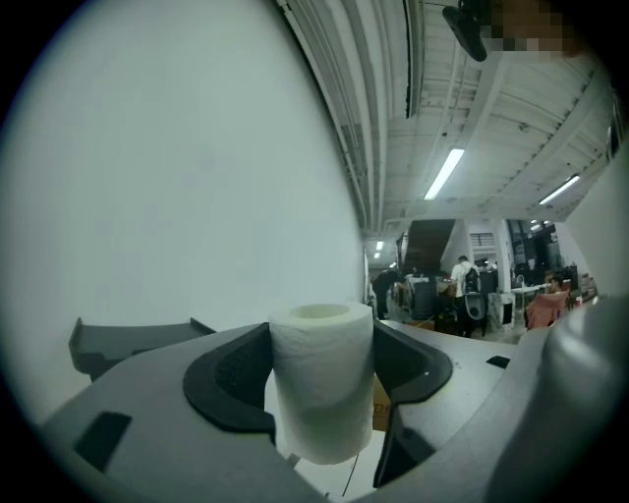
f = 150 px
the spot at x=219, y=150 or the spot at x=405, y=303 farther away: the spot at x=405, y=303
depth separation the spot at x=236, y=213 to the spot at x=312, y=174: 42.6 centimeters
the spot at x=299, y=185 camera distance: 58.2 centimeters
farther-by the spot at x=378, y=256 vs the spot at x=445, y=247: 177.9 centimeters
